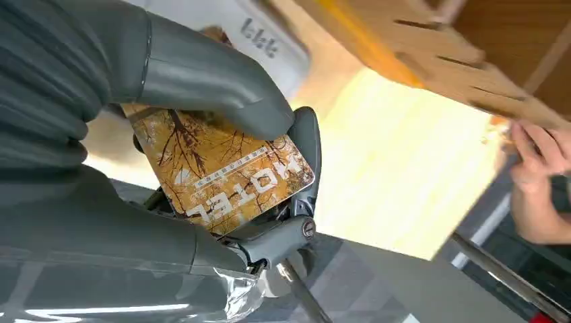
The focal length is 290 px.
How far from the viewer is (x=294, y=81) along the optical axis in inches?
9.59

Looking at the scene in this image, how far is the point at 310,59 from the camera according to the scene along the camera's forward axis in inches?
9.59

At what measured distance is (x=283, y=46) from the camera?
0.752 feet

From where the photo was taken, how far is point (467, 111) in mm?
371

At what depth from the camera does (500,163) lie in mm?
472

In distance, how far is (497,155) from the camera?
45.6 centimetres

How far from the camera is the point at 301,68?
0.796 ft
